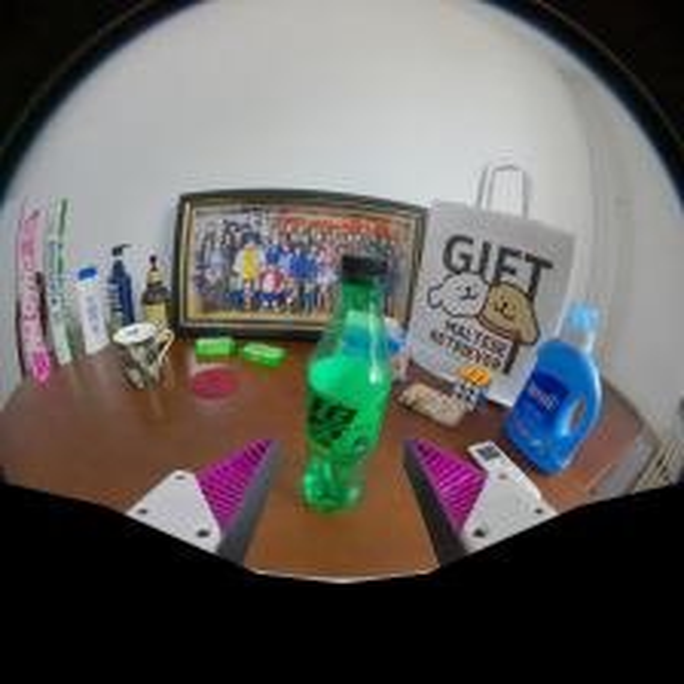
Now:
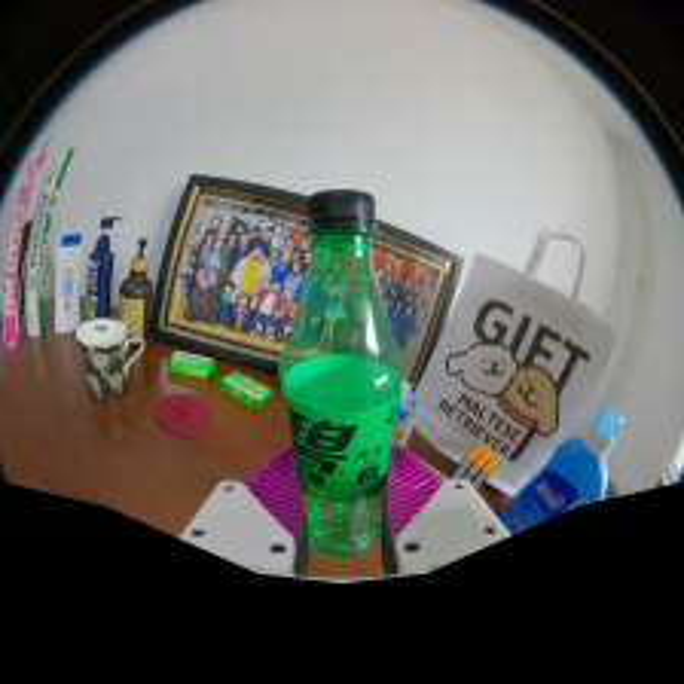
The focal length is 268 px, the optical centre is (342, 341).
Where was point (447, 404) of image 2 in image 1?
[437, 334]
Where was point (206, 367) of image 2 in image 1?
[226, 345]
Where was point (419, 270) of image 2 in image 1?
[393, 227]
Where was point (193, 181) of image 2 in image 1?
[184, 199]
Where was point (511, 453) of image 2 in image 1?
[503, 367]
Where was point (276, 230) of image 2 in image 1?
[262, 222]
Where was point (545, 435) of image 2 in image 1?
[529, 344]
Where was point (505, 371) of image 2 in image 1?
[478, 293]
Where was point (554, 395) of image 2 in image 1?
[527, 305]
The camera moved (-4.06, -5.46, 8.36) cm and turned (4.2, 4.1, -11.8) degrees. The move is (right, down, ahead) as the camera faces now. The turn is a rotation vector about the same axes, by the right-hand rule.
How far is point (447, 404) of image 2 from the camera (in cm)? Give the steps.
Same point in image 1: (437, 334)
Lens distortion: too large to triangulate
Depth by eye ≈ 44.8 cm
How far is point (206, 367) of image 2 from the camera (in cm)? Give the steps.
Same point in image 1: (226, 345)
Lens distortion: too large to triangulate
Depth by eye ≈ 42.4 cm
